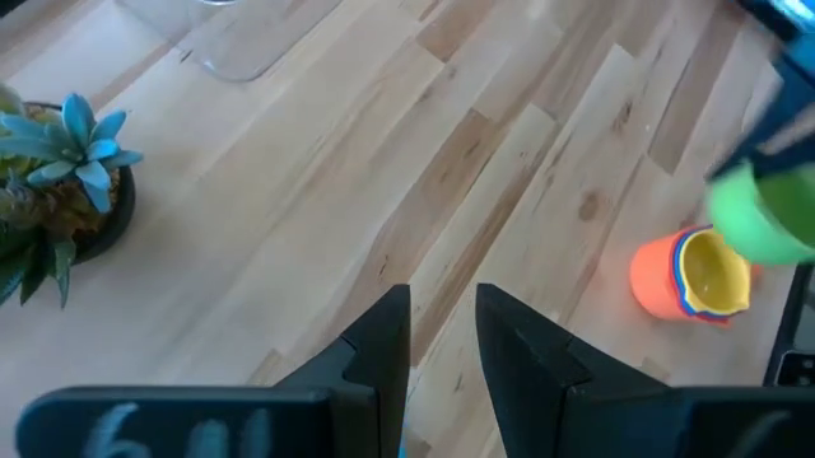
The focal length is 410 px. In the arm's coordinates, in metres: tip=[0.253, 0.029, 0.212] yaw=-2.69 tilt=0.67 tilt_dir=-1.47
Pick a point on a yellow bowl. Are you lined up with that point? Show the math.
Yellow bowl: pixel (711, 270)
Going straight down, the gripper lands at: (348, 334)
Gap right in the picture ≈ 0.307 m
Gap up in the picture ≈ 0.055 m
Picture right, in the arm's axes = (cos(yaw), sin(yaw)) = (cos(-2.69), sin(-2.69)) = (-0.900, -0.436)
Picture up, in the arm's axes = (-sin(yaw), cos(yaw)) = (0.436, -0.900)
Move = gap right · picture right + gap up · picture up = 0.307 · (-0.900, -0.436) + 0.055 · (0.436, -0.900) = (-0.252, -0.183) m
New position = tip + move = (0.253, 0.029) + (-0.252, -0.183) = (0.001, -0.154) m
Distance to move = √((-0.252)² + (-0.183)²) = 0.311 m
Lined up (within 0.02 m)? 0.311 ≥ 0.02, so no
